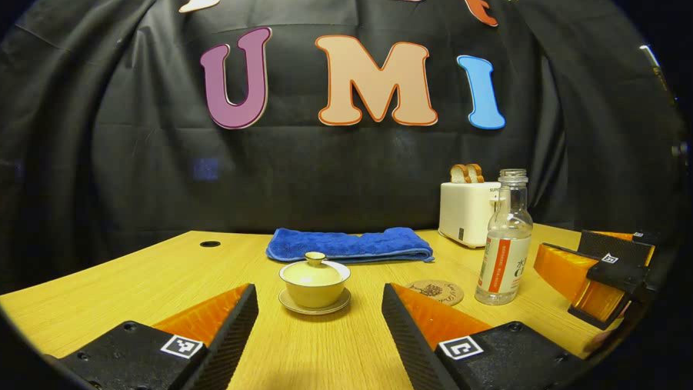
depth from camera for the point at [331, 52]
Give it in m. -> 0.563 m or so.
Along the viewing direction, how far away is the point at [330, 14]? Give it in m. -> The depth is 0.561 m.
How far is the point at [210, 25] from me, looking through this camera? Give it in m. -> It's about 0.532 m away.
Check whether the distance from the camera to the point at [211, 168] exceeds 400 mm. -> yes
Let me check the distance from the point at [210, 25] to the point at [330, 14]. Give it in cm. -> It comes to 40.6 cm.
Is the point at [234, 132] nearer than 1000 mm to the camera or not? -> yes
